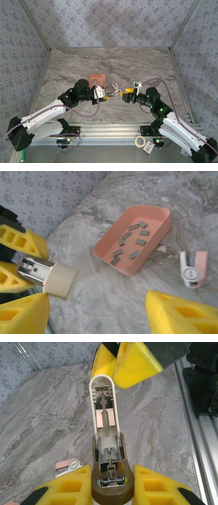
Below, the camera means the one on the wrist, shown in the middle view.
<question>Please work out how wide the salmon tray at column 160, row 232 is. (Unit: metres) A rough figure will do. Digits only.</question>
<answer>0.18</answer>
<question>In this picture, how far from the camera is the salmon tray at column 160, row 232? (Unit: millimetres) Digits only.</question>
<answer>329</answer>
